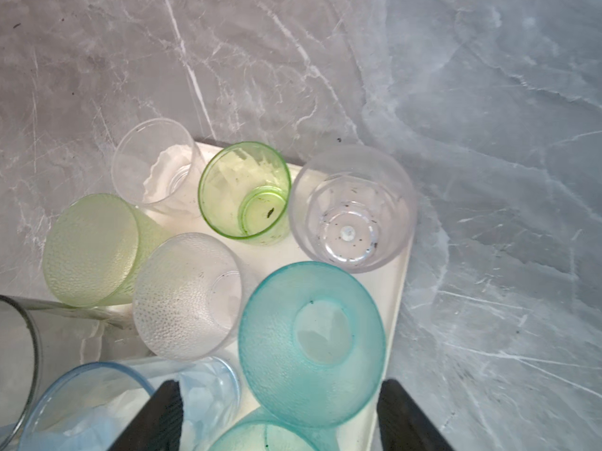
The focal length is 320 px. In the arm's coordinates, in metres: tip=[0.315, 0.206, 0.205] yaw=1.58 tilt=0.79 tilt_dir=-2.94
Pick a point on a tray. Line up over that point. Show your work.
Tray: at (265, 258)
Going straight down, the gripper lands at: (309, 362)
Gap right in the picture ≈ -0.052 m
Gap up in the picture ≈ 0.073 m
Picture right, in the arm's axes = (cos(yaw), sin(yaw)) = (cos(1.58), sin(1.58)) = (-0.009, 1.000)
Picture up, in the arm's axes = (-sin(yaw), cos(yaw)) = (-1.000, -0.009)
Move = gap right × picture right + gap up × picture up = -0.052 × (-0.009, 1.000) + 0.073 × (-1.000, -0.009) = (-0.073, -0.053) m
Goal = tip + move = (0.315, 0.206) + (-0.073, -0.053) = (0.242, 0.153) m
Length of the move = √((-0.073)² + (-0.053)²) = 0.090 m
Lined up already (within 0.02 m)? 0.090 ≥ 0.02, so no
